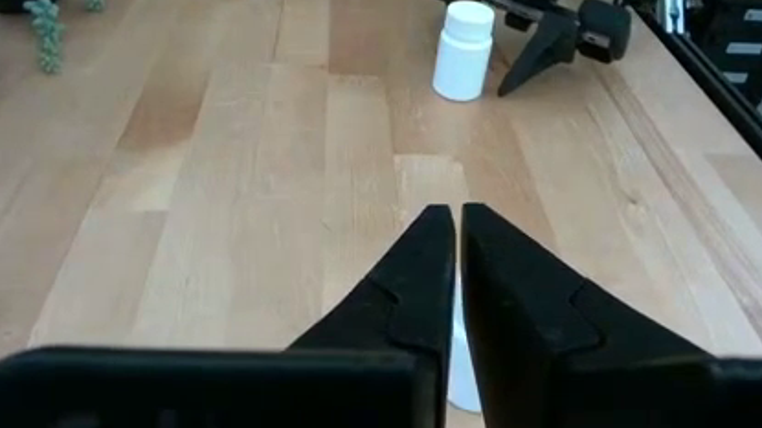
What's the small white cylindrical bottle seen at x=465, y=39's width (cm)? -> Around 3.8 cm, I'd say.
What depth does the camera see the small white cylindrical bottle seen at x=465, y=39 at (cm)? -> That's 43.7 cm.
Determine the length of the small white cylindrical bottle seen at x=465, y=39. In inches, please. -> My estimate is 3.0 in.
